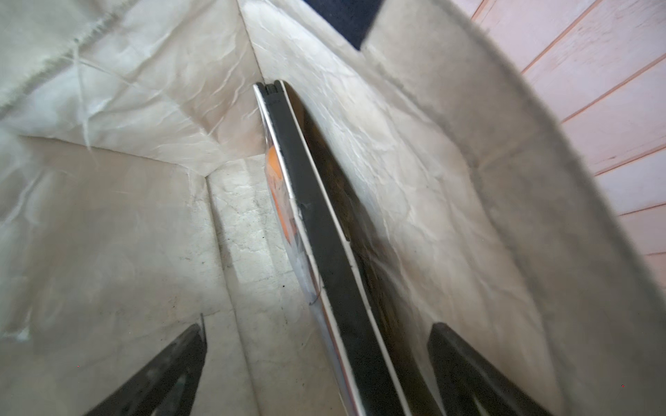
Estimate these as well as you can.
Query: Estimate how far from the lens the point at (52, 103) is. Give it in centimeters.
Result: 9.9
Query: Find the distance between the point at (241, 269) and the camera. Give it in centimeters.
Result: 26.9
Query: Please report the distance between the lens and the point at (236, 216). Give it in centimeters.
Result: 29.4
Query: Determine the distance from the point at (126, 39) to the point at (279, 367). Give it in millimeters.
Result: 271
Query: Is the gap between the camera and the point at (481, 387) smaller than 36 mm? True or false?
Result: False.
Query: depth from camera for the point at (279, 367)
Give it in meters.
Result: 0.245
